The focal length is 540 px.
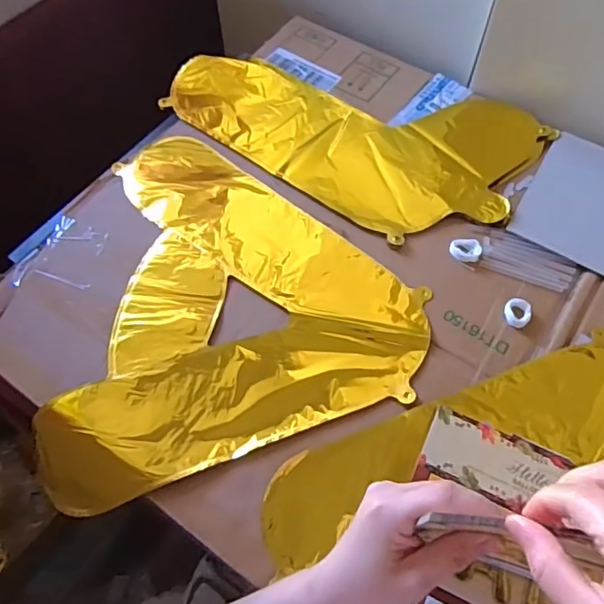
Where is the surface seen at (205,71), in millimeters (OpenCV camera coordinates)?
(-122, -290, 683)

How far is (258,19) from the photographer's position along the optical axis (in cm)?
94.4

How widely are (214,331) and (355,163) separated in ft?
0.820

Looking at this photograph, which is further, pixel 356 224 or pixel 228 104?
pixel 228 104

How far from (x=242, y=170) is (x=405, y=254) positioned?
20.4cm

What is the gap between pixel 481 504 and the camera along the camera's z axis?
0.292 metres

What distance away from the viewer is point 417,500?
0.973ft

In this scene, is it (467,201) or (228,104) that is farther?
(228,104)

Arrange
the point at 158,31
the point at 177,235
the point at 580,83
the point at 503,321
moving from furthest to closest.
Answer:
the point at 158,31 > the point at 580,83 > the point at 177,235 > the point at 503,321

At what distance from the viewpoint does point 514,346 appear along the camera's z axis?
1.643 ft

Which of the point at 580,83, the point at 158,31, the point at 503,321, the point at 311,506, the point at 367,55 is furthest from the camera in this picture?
the point at 158,31

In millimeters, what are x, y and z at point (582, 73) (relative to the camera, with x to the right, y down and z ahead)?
(323, -263, 626)

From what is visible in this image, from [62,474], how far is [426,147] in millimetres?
493

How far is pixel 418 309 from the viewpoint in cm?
51.8

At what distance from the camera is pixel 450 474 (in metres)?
0.437

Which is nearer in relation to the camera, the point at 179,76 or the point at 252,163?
the point at 252,163

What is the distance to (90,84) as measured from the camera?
3.454 feet

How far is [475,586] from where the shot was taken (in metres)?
0.403

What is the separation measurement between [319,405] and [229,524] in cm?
12.2

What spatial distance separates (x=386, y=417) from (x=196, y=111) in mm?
431

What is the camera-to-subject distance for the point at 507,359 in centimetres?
49.5

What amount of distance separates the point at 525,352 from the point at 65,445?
414mm

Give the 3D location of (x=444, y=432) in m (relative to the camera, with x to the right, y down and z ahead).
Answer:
(0.118, 0.108, 0.450)
